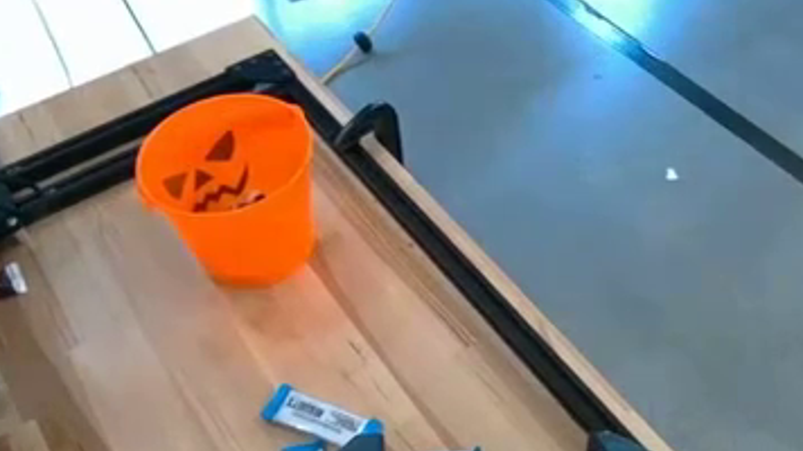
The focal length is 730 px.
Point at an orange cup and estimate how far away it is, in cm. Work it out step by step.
Pixel: (224, 156)
Opposite edges: (222, 95), (227, 282)
Size in pixels = √((227 - 222)² + (282 - 95)²) = 187 px
Actual size ≈ 16.8 cm
Distance = focal length · actual size / size in pixels = 730 · 16.8 / 187 = 65.6 cm
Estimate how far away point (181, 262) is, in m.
0.69
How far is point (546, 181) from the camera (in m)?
1.94
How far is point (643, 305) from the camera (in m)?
1.71
